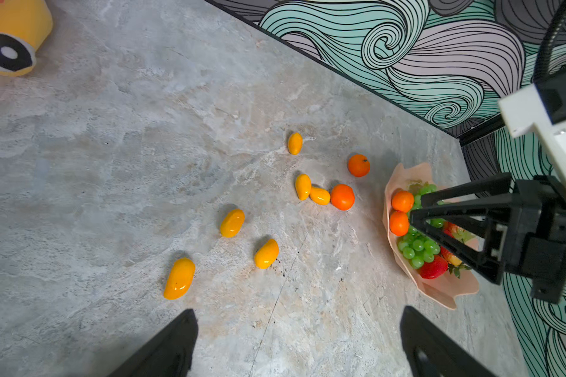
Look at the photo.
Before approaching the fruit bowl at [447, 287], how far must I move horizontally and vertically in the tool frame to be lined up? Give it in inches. In the gripper frame, pointing the fingers straight at the fruit bowl at [447, 287] calls for a shift of 10 inches right and 9 inches down.
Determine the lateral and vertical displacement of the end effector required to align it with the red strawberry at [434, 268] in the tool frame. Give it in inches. It's 9 inches right and 7 inches down in the gripper's frame.
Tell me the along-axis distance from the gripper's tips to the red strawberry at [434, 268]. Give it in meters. Still 0.21 meters.
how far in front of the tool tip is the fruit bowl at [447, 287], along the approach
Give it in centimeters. That'd be 21 centimeters.
